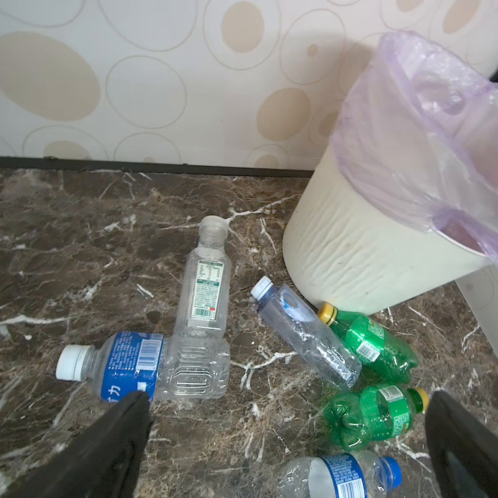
### Scanning the image from left to right, would you reach the white-capped bottle at (x=208, y=265) before or after the gripper?
before

### To bring the pale lilac bag at (x=455, y=159) to the middle of the view, should the image content be dragged left or right?
left

